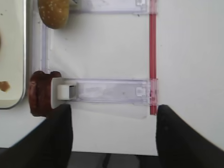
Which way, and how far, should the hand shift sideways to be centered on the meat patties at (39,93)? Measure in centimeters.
left by 10
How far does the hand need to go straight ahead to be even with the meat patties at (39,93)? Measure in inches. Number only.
6
